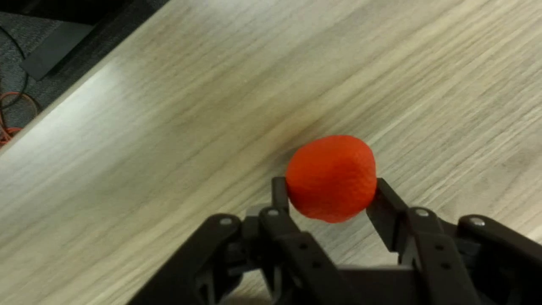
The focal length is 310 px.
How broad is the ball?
around 4.4 centimeters

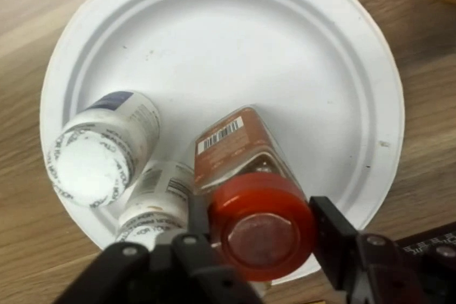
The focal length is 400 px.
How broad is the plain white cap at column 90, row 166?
around 3.4 centimeters

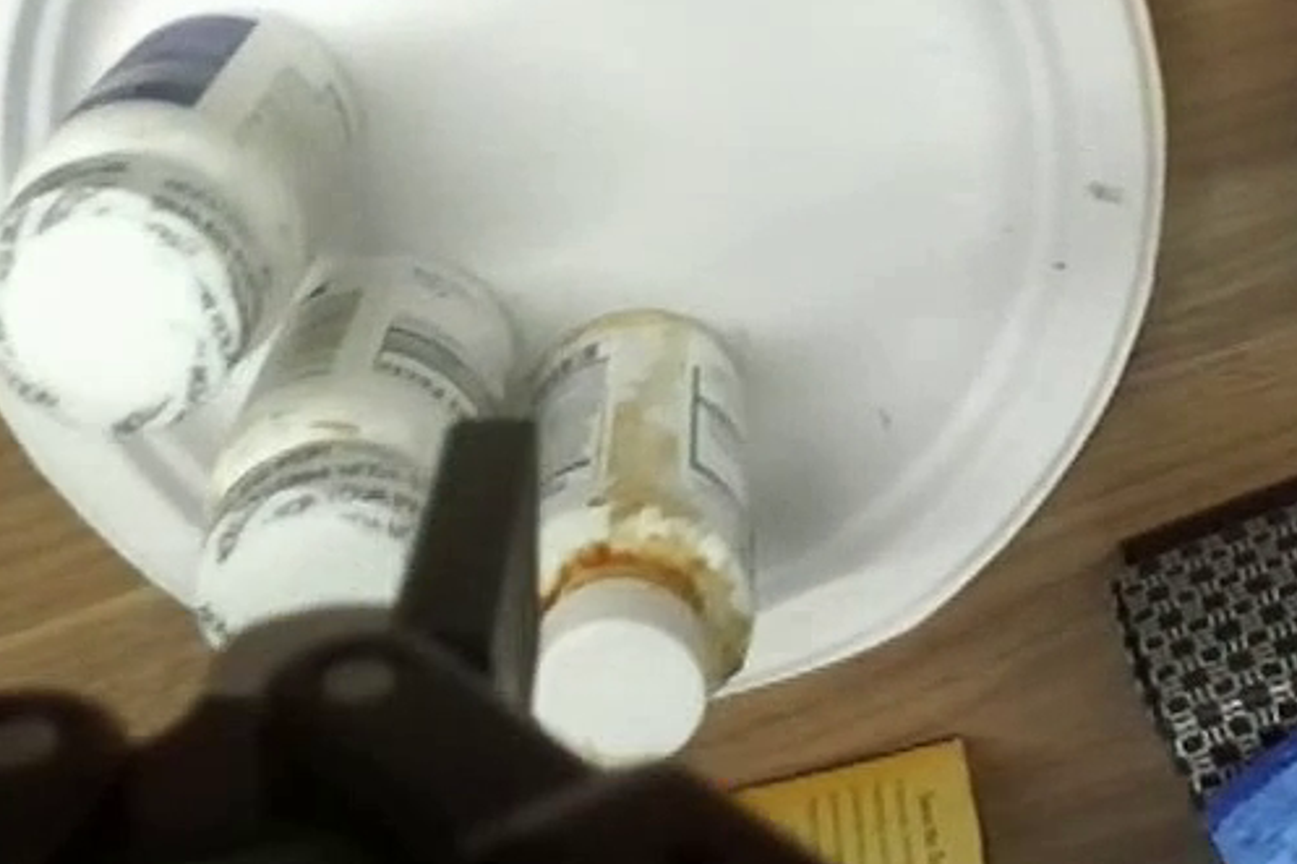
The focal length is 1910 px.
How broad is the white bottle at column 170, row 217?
around 4.1 centimeters

